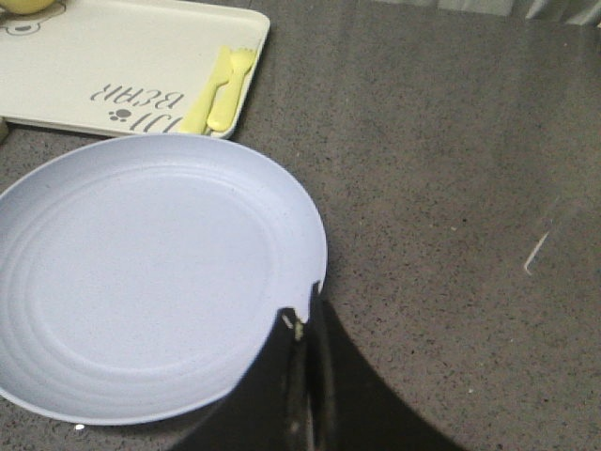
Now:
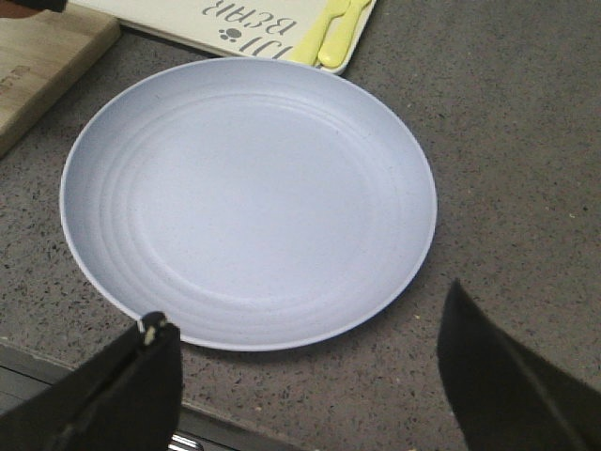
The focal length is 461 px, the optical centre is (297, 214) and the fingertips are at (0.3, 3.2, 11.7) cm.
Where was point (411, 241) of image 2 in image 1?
[309, 279]
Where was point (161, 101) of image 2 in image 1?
[53, 190]
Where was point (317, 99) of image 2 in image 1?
[210, 162]
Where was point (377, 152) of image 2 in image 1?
[270, 202]
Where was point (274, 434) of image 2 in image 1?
out of view
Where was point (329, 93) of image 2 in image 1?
[219, 156]
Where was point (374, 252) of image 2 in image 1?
[278, 296]
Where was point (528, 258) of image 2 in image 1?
[420, 274]
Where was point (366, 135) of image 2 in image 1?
[259, 188]
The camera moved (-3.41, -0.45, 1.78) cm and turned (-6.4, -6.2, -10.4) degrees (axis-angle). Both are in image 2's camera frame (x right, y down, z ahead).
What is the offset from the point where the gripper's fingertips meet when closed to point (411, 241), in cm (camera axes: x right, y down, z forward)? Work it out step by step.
Match in image 1: (309, 279)
Lens distortion: small
Without the rotation = (309, 279) rotated by (6.4, 6.2, 10.4) degrees = (351, 233)
Disparity in x = 351 - 411 = -60 px
Pixels from centre = 351 - 297 = 54 px
Depth = (focal length * move right - pixels from centre * move ahead) / disparity = (461 * (-3.41) - 54 * 1.78) / (-60) = (-1572.01 - 96.12) / (-60) = -1668.13 / (-60) = 27.8 cm
Right of the camera = (x - centre x) * depth / focal length = (411 - 297) * 27.8 / 461 = 6.9 cm
Down from the camera = (y - centre y) * depth / focal length = (241 - 214) * 27.8 / 461 = 1.6 cm
Offset = (right, down, depth) - fingertips = (6.9, 1.6, 27.8) - (0.3, 3.2, 11.7) = (6.6, -1.6, 16.1) cm
Between the fingers? no
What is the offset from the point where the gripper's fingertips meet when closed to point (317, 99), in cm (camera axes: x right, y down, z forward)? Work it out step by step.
Match in image 1: (210, 162)
Lens distortion: small
Without the rotation = (210, 162) rotated by (6.4, 6.2, 10.4) degrees = (275, 100)
Disparity in x = 275 - 317 = -42 px
Pixels from centre = 275 - 297 = -22 px
Depth = (focal length * move right - pixels from centre * move ahead) / disparity = (461 * (-3.41) - (-22) * 1.78) / (-42) = (-1572.01 - (-39.16)) / (-42) = -1532.85 / (-42) = 36.5 cm
Right of the camera = (x - centre x) * depth / focal length = (317 - 297) * 36.5 / 461 = 1.6 cm
Down from the camera = (y - centre y) * depth / focal length = (99 - 214) * 36.5 / 461 = -9.1 cm
Offset = (right, down, depth) - fingertips = (1.6, -9.1, 36.5) - (0.3, 3.2, 11.7) = (1.3, -12.3, 24.8) cm
Between the fingers? no
